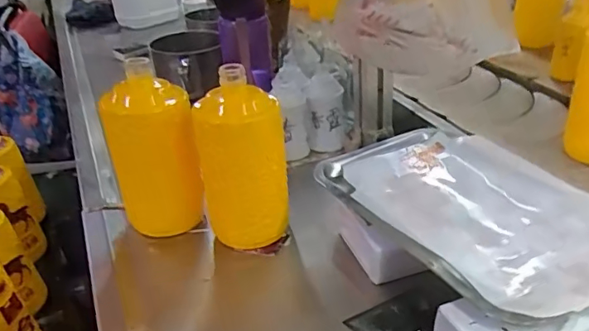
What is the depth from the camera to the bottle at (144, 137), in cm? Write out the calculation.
Edges: (131, 57), (176, 235)
True span across the view ≈ 20.0 cm
Apparent span = sqrt((176 - 131)^2 + (235 - 57)^2) = 184 px
Focal length ≈ 510 px
Distance = focal length * true span / apparent span = 510 * 20.0 / 184 = 55.4 cm
